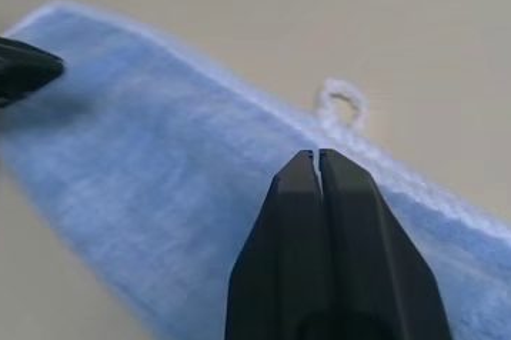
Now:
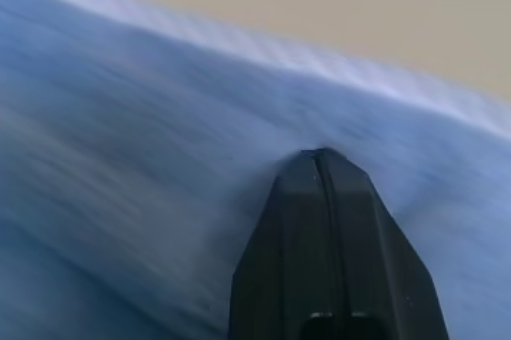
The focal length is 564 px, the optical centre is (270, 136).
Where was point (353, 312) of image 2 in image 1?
on the gripper
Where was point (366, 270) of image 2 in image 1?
on the gripper
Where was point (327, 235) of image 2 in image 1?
on the gripper
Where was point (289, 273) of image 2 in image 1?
on the gripper
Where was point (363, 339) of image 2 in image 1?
on the gripper
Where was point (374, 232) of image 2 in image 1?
on the gripper
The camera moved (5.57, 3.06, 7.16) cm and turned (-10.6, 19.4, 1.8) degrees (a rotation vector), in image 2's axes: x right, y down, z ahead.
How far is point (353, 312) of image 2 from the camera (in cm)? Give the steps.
Same point in image 1: it moves with the camera, so can't triangulate
Depth by eye ≈ 8.5 cm
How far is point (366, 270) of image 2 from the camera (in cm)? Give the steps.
Same point in image 1: it moves with the camera, so can't triangulate
Depth by eye ≈ 9.2 cm
